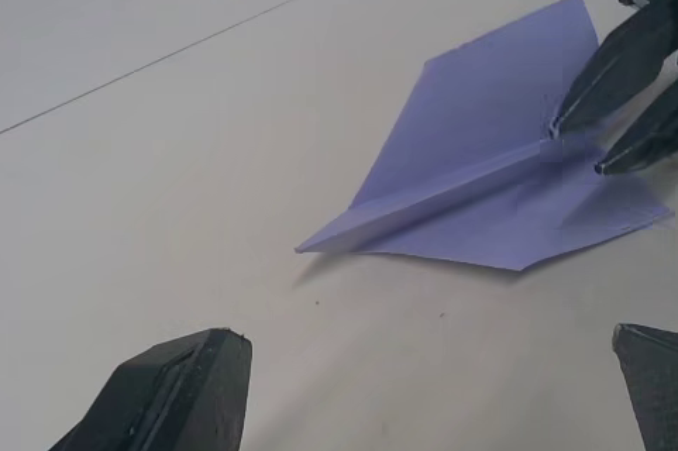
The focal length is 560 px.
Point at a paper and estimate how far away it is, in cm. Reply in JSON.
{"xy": [471, 183], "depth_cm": 21.1}
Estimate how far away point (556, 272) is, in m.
0.198
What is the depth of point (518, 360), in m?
0.180
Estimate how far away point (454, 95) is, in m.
0.204
